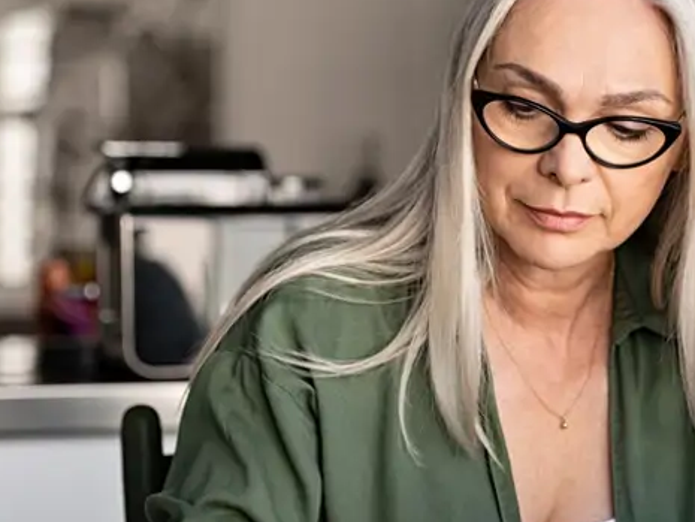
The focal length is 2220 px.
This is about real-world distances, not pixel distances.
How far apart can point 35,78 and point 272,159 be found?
2.81ft

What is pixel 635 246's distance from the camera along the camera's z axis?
183 cm

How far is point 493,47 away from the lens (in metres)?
1.67

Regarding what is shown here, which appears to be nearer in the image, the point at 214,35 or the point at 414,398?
the point at 414,398

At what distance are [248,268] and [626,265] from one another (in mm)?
1076

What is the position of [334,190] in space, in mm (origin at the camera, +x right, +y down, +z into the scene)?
(-46, -241, 7672)

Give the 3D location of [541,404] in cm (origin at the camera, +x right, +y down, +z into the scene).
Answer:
(16, 11, 177)

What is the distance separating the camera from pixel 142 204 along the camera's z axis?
2.81 meters

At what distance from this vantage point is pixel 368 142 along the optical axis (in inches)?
306

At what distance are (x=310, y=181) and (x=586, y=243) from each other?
48.9 inches

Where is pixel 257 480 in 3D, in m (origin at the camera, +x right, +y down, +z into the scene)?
(-0.06, 0.16, 1.60)

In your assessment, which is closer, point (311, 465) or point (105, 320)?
point (311, 465)

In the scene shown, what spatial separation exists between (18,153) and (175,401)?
4877mm

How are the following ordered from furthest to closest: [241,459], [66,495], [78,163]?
[78,163] > [66,495] > [241,459]

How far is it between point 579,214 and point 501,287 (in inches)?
5.6

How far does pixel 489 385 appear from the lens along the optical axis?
1718 mm

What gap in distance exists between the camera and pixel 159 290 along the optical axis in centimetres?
281

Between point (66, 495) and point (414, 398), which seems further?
point (66, 495)

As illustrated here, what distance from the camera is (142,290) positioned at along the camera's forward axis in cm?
280

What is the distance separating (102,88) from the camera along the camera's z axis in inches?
293

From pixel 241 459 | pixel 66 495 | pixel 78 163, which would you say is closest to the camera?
pixel 241 459

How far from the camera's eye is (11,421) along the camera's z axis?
257 cm

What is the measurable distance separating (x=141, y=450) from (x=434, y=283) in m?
0.26
